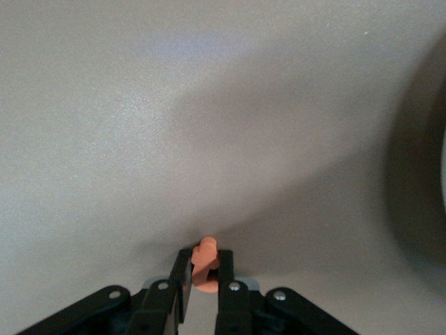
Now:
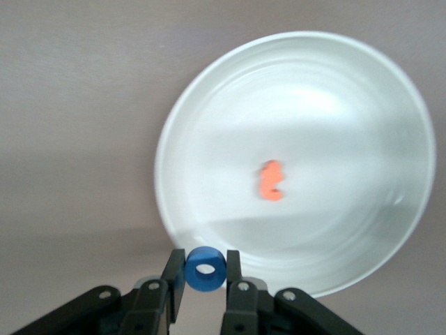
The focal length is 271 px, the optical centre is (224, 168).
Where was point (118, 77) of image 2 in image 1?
[315, 105]
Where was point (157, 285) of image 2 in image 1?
on the gripper
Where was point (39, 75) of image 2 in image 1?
[208, 147]
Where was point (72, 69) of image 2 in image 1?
[248, 121]
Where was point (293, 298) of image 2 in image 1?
on the gripper
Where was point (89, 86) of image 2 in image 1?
[278, 133]
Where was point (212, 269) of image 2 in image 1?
moved
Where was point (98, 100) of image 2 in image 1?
[295, 147]
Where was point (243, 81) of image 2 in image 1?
out of view
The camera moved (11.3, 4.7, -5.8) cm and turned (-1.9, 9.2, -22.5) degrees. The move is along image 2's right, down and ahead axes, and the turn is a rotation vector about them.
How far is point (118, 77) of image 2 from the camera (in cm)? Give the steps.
Same point in image 1: (315, 105)
Lens distortion: small
Corrected for the turn = (315, 105) rotated by (1.9, -9.2, 22.5) degrees = (288, 129)
Shift in x = 288 - 118 = 170 px
Pixels from centre = 288 - 224 = 64 px
Depth = (focal length · move right - pixels from centre · move ahead) / shift = (271 · 11.3 - 64 · (-5.8)) / 170 = (3062.3 - (-371.2)) / 170 = 3433.5 / 170 = 20.2 cm
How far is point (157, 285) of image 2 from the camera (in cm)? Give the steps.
Same point in image 1: it moves with the camera, so can't triangulate
Depth ≈ 11.8 cm
